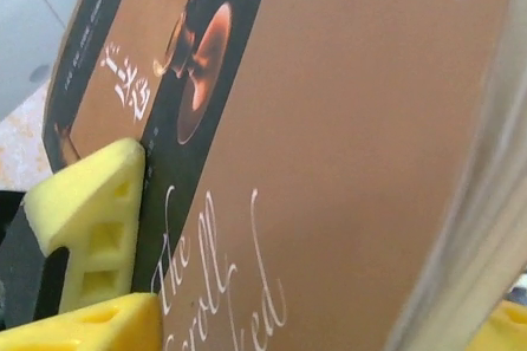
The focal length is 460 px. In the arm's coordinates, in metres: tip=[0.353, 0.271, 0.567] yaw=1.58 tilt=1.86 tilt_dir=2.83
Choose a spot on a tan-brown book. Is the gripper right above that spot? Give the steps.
Tan-brown book: pixel (372, 77)
Going straight down, the gripper lands at: (310, 315)
Error right in the picture: about 0.038 m
Error up in the picture: about -0.028 m, after correcting for the viewing angle (in raw pixels, the point is above the landing spot)
Picture right, in the arm's axes = (cos(yaw), sin(yaw)) = (cos(1.58), sin(1.58)) = (-0.009, 1.000)
Picture up, in the arm's axes = (-sin(yaw), cos(yaw)) = (-1.000, -0.009)
Move = error right * picture right + error up * picture up = 0.038 * (-0.009, 1.000) + (-0.028) * (-1.000, -0.009) = (0.028, 0.038) m
Goal = tip + move = (0.353, 0.271) + (0.028, 0.038) = (0.381, 0.309) m
Length of the move = sqrt(0.028^2 + 0.038^2) = 0.047 m
Lined up (within 0.02 m)? 0.047 >= 0.02, so no
